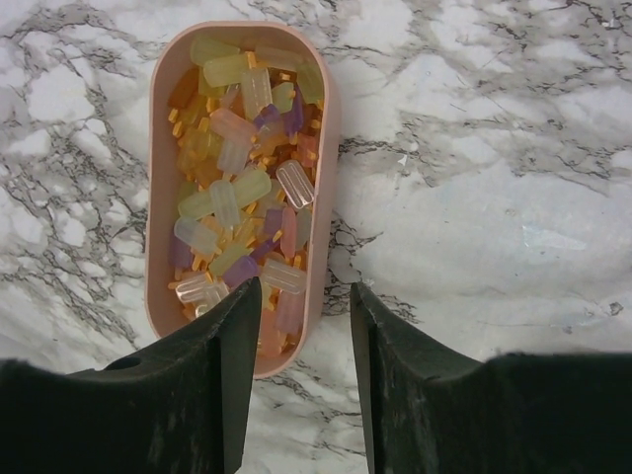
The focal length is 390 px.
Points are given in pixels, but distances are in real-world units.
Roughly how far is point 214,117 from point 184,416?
183 mm

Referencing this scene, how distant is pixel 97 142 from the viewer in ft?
0.90

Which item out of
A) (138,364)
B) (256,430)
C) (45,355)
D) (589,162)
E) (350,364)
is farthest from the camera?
(45,355)

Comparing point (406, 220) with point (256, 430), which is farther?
point (256, 430)

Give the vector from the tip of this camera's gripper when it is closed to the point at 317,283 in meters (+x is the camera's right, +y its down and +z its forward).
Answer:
(0.005, 0.005, 0.068)

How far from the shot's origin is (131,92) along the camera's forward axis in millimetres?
262

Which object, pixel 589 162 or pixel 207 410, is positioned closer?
pixel 207 410

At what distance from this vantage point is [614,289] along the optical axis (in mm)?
206

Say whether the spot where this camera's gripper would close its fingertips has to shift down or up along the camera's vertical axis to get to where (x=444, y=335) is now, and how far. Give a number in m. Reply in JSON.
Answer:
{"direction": "down", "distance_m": 0.038}

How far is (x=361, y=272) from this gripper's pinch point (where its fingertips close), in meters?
0.10

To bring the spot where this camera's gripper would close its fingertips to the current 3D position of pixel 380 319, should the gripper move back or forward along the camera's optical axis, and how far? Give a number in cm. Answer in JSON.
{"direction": "back", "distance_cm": 4.7}

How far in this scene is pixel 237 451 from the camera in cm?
10.7

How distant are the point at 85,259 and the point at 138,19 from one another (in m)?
0.17

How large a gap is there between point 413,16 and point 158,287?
0.21 m

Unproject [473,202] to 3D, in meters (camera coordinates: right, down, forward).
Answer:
(0.087, -0.021, 0.218)

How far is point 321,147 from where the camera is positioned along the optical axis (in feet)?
0.62

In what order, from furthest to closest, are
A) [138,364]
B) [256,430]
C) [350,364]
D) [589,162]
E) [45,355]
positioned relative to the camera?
[45,355] → [256,430] → [350,364] → [589,162] → [138,364]

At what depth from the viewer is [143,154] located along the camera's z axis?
26.6 cm

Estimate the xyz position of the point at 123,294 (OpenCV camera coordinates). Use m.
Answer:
(-0.145, 0.041, 0.286)

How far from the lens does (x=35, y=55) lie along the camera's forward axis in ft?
0.91

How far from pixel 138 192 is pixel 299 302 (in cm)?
14.5

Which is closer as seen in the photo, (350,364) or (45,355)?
(350,364)

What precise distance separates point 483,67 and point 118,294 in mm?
286

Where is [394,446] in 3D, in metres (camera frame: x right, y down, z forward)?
(0.013, 0.035, 0.066)

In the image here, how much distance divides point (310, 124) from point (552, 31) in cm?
13.4

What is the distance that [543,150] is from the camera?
0.20 meters

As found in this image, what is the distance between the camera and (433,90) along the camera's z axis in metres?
0.21
